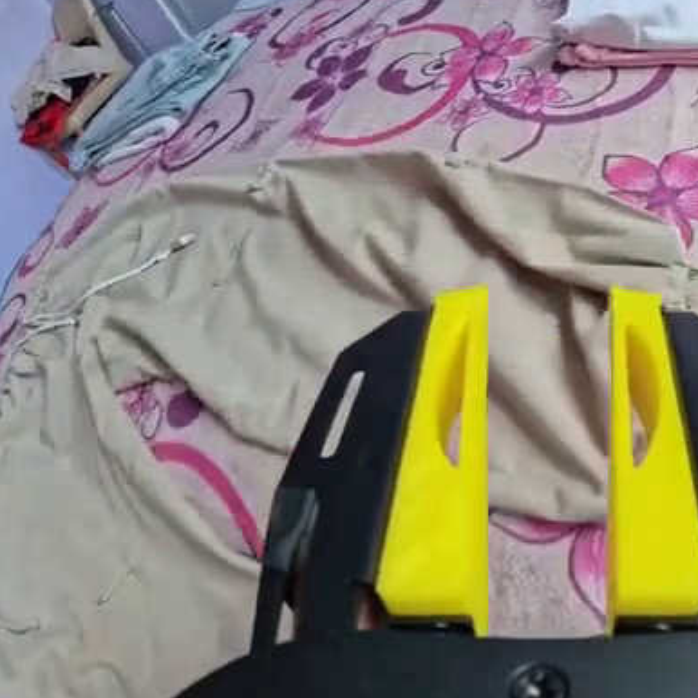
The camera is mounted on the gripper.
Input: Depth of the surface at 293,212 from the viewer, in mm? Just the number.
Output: 568
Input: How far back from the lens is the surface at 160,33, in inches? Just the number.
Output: 86.2
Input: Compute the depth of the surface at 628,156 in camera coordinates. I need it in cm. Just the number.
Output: 36.3
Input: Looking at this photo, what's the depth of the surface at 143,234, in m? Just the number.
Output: 0.747
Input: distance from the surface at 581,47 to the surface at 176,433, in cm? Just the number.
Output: 56.4
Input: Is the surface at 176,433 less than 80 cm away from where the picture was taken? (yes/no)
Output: Yes.
